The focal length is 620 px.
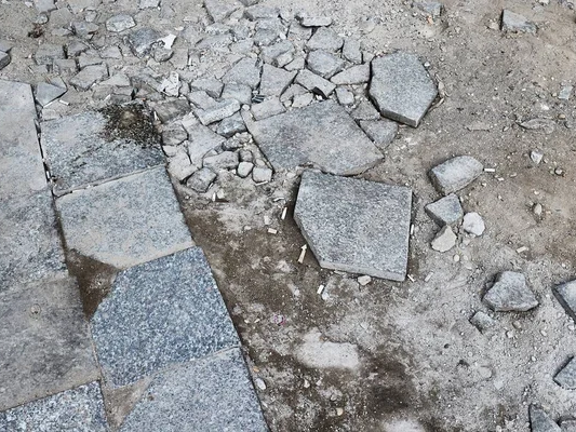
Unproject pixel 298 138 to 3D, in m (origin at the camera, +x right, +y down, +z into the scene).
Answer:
(0.07, -0.49, 3.97)

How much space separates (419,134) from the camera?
4044mm

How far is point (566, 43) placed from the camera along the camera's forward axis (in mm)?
4617

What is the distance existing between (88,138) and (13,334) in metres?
1.38

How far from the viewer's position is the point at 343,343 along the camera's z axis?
3.11 m

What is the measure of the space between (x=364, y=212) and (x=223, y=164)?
3.10 ft

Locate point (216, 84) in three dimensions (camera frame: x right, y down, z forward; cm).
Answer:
(-50, -91, 433)

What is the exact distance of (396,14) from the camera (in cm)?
485

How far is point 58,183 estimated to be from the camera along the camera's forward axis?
3.74 m

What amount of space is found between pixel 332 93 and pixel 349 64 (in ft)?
1.13

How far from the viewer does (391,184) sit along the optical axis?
3.77 metres

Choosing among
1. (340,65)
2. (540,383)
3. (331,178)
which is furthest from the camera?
(340,65)

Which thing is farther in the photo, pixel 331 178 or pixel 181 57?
pixel 181 57

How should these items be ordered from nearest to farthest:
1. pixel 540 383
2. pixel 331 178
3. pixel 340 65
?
pixel 540 383 < pixel 331 178 < pixel 340 65

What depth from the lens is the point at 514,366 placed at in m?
3.04

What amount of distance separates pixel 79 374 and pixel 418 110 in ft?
8.58

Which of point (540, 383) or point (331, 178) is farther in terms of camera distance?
point (331, 178)

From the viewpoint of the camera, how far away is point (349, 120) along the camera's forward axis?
161 inches

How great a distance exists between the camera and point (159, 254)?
342cm

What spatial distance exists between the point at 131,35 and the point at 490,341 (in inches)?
132

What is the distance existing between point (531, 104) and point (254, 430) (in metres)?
2.87

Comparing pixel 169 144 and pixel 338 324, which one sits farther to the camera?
pixel 169 144

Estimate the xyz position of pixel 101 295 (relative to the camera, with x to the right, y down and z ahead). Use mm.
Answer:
(-978, 415, 3262)
